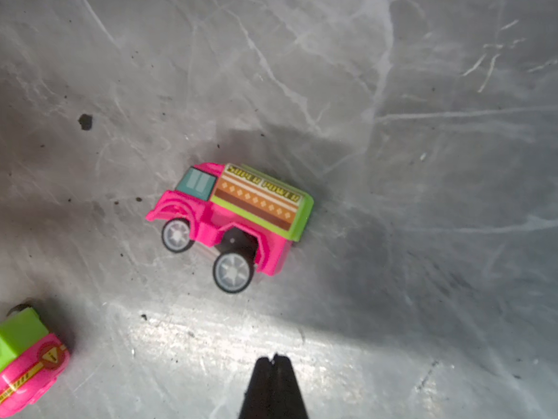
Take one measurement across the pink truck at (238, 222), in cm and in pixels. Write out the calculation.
Actual size ≈ 4.3 cm
Endpoints: (181, 180), (286, 257)
Size in pixels = sqrt((286 - 181)^2 + (257 - 180)^2) = 130 px
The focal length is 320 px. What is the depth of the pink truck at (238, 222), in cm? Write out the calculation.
Depth = focal length * actual size / size in pixels = 320 * 4.3 / 130 = 10.6 cm
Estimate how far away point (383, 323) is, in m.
0.123
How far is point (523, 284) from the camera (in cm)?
11.3
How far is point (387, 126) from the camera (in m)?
0.119
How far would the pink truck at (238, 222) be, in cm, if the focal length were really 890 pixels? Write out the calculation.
Depth = focal length * actual size / size in pixels = 890 * 4.3 / 130 = 29.4 cm
